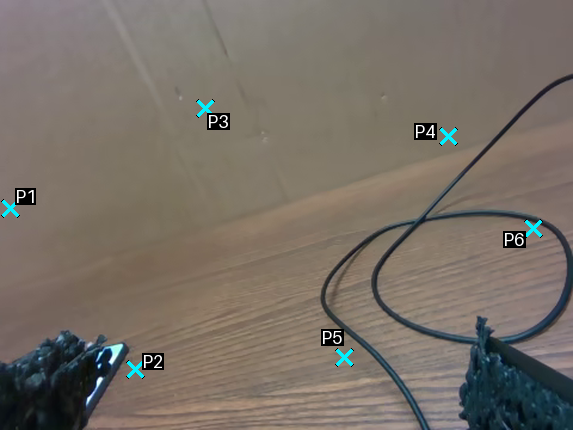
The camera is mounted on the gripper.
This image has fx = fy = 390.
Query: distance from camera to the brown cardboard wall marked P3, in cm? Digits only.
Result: 61.3
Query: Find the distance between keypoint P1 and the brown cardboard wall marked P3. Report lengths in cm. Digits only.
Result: 47.5
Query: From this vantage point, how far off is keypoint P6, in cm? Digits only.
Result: 37.1
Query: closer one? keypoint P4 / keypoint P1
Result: keypoint P4
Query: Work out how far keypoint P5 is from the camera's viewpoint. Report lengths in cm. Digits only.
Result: 32.7
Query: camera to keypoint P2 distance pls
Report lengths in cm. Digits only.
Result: 42.5
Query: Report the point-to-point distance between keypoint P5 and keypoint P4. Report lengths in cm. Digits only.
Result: 39.5
